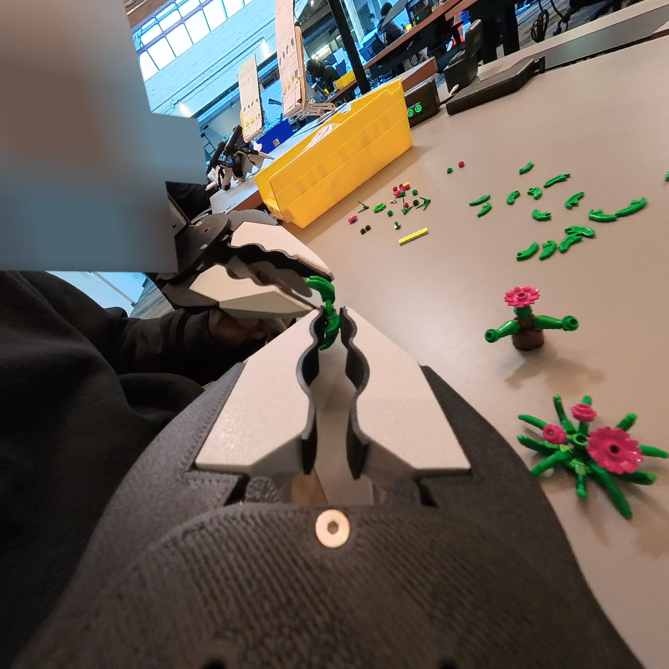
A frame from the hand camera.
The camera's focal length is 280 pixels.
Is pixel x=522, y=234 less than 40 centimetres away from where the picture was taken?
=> yes
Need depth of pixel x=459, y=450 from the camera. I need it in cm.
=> about 6.8 centimetres
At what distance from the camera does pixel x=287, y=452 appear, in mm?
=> about 68 millimetres
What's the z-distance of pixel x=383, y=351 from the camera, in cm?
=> about 10.0 centimetres
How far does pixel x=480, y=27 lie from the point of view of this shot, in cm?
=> about 58.4 centimetres
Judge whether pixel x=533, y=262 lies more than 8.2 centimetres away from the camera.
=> yes
